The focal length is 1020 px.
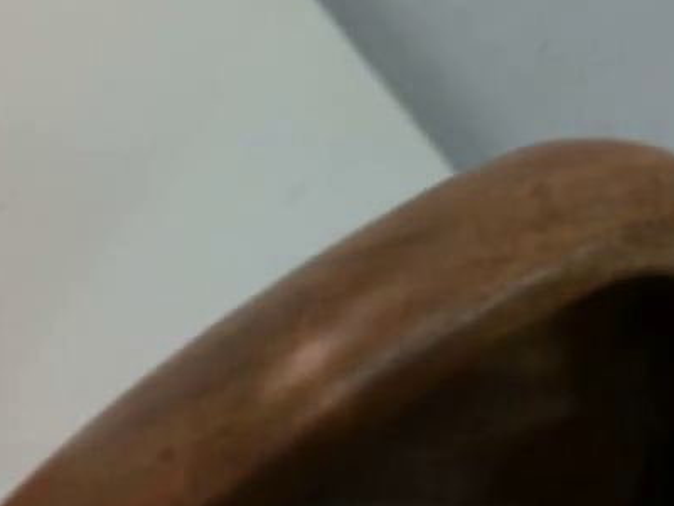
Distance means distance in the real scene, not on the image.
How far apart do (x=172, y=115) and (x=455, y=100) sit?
0.664 ft

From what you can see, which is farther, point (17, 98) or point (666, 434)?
point (17, 98)

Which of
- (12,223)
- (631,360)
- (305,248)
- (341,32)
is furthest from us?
(341,32)

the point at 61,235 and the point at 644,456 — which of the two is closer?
the point at 644,456

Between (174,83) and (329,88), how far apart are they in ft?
0.317

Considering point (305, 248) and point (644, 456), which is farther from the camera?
point (305, 248)

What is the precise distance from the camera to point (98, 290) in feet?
1.313

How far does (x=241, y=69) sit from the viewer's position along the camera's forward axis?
1.597ft

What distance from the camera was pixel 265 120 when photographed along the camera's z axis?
0.487 meters

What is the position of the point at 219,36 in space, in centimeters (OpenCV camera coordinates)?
(-5.5, -10.2, 48.5)

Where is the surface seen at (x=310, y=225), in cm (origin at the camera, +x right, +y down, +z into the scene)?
(-1.2, -1.3, 48.5)

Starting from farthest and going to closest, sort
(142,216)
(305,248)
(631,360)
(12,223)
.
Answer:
(305,248) → (142,216) → (12,223) → (631,360)

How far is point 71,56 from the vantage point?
0.425 meters

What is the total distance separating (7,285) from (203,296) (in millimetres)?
84

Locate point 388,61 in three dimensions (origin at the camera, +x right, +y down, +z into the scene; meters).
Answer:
(0.030, -0.112, 0.595)

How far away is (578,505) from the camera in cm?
12.1

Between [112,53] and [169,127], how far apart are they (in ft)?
0.127

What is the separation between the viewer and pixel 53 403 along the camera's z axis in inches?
14.71

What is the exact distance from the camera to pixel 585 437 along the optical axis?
11.6cm

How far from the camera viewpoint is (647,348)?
10.8cm

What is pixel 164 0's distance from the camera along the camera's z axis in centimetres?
46.8

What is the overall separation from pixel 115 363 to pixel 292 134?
0.156 metres

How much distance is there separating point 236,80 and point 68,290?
143 millimetres
